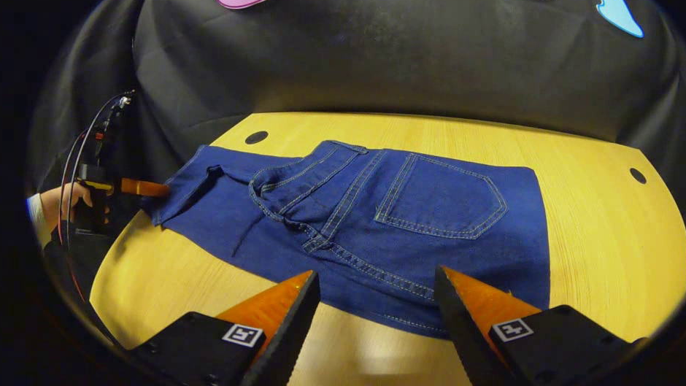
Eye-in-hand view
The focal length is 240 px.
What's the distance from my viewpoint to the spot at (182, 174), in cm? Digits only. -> 41.0
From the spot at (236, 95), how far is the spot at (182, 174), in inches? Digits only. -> 11.0
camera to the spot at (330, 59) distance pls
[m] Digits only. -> 0.393
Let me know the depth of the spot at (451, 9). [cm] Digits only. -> 22.8
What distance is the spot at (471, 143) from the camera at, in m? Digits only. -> 0.349
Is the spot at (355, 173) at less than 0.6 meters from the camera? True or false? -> True.
